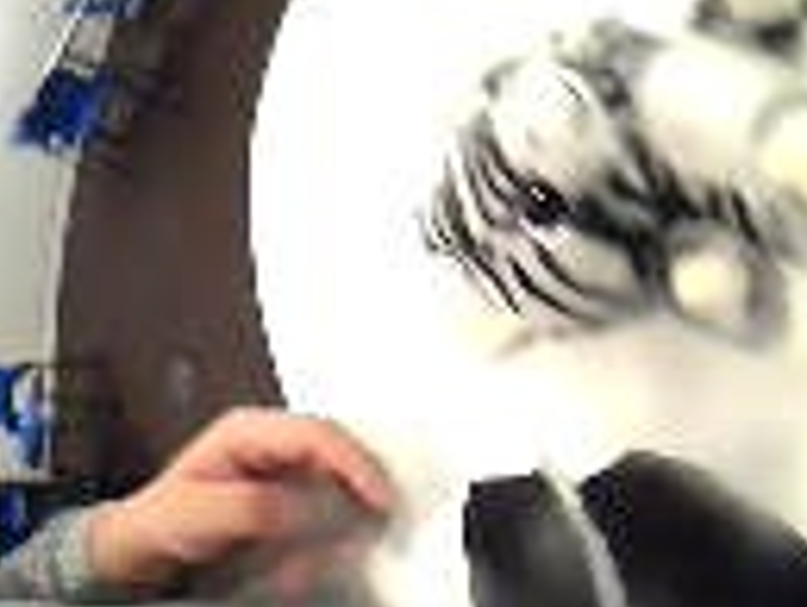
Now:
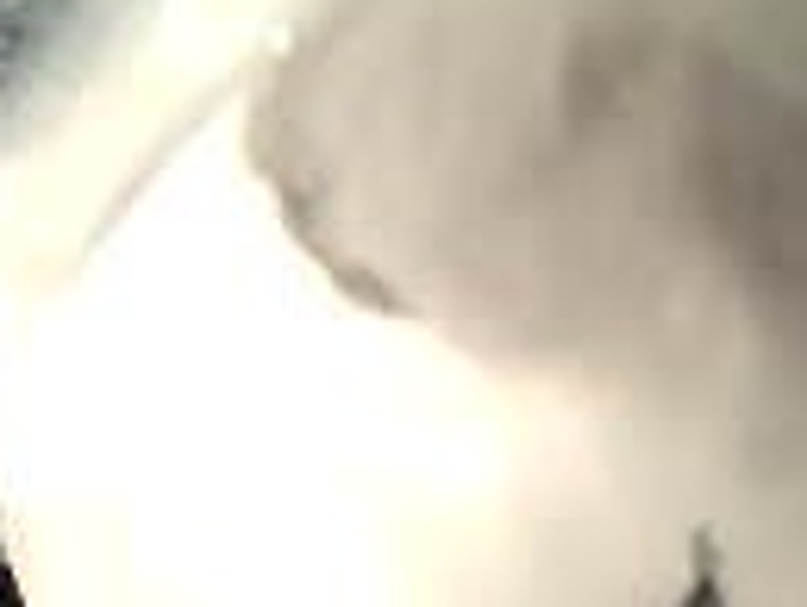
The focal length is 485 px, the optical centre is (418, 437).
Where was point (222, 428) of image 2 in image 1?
[630, 12]
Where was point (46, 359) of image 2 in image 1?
[439, 19]
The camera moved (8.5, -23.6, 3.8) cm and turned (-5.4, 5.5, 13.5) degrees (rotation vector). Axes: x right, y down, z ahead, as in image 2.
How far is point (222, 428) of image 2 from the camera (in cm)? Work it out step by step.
In image 1: (630, 12)
Lens distortion: too large to triangulate
Depth ≈ 12.1 cm
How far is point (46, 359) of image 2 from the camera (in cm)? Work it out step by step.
In image 1: (439, 19)
Lens distortion: too large to triangulate
Depth ≈ 17.0 cm
